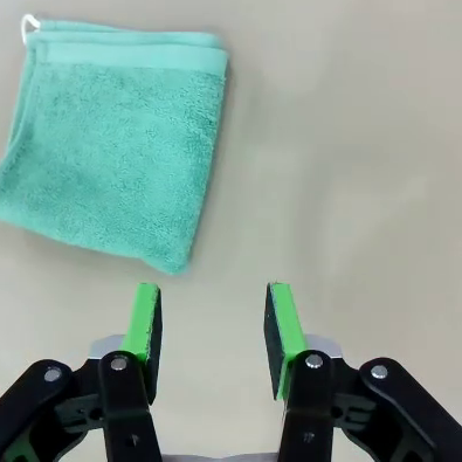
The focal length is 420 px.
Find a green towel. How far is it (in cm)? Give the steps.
Pixel: (115, 159)
Edges: (81, 247), (132, 30)
Span in the image = √((132 - 81)² + (247 - 30)²) = 223 px
Real span ≈ 17.9 cm
Depth = focal length · real span / span in the image = 420 · 17.9 / 223 = 33.7 cm
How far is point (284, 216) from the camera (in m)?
0.310
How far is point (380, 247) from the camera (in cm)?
29.4
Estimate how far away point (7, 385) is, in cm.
38.3
